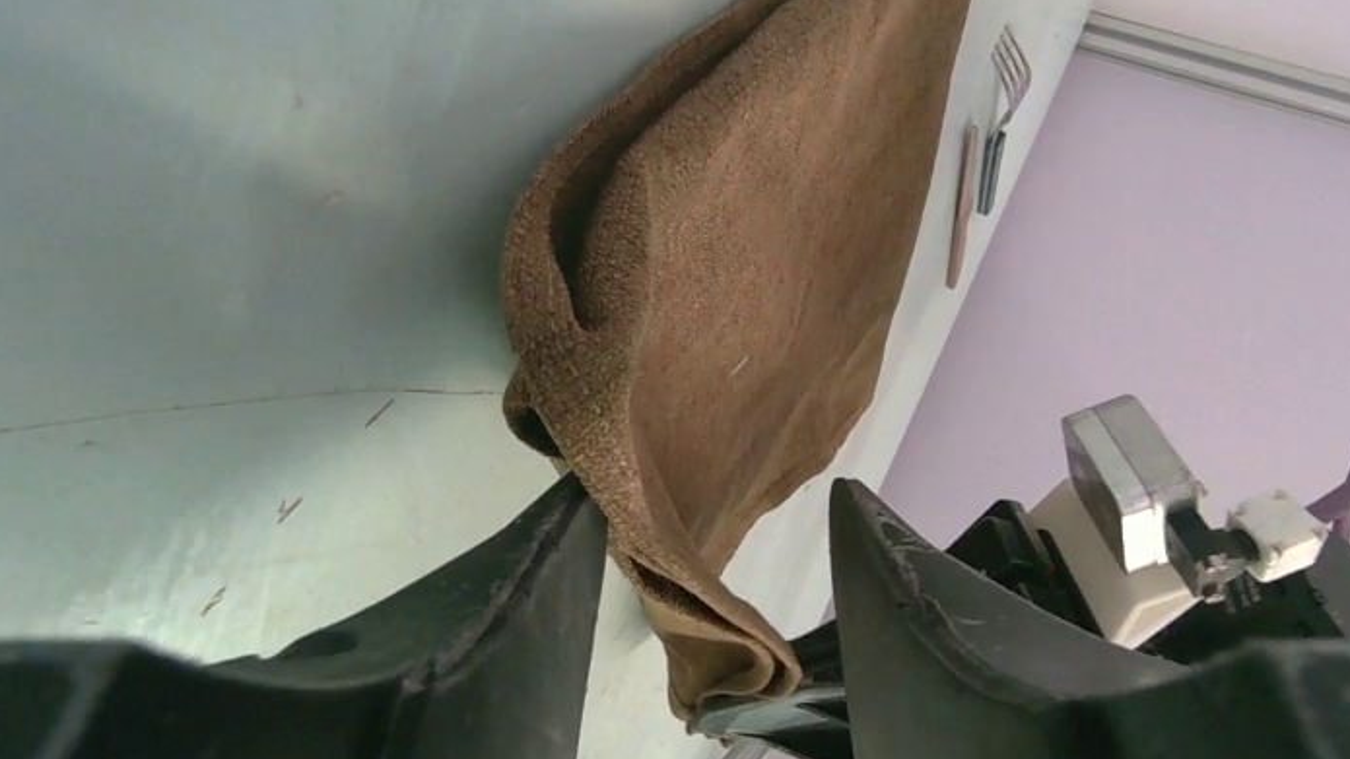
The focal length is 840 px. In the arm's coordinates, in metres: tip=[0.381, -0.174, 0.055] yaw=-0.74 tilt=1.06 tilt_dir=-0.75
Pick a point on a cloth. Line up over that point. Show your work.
Cloth: pixel (713, 235)
Spot straight below the gripper: (511, 397)
Offset right in the image ≈ 0.060 m
Offset up in the image ≈ 0.002 m
Image right, in the arm's axes = (cos(yaw), sin(yaw)) = (cos(-0.74), sin(-0.74)) = (0.738, -0.674)
Image up, in the arm's axes = (-sin(yaw), cos(yaw)) = (0.674, 0.738)
Move = offset right × image right + offset up × image up = 0.060 × (0.738, -0.674) + 0.002 × (0.674, 0.738) = (0.046, -0.039) m
Goal = tip + move = (0.381, -0.174) + (0.046, -0.039) = (0.427, -0.213) m
Distance to move = √(0.046² + (-0.039)²) = 0.060 m
Already lined up (within 0.02 m)? 0.060 ≥ 0.02, so no
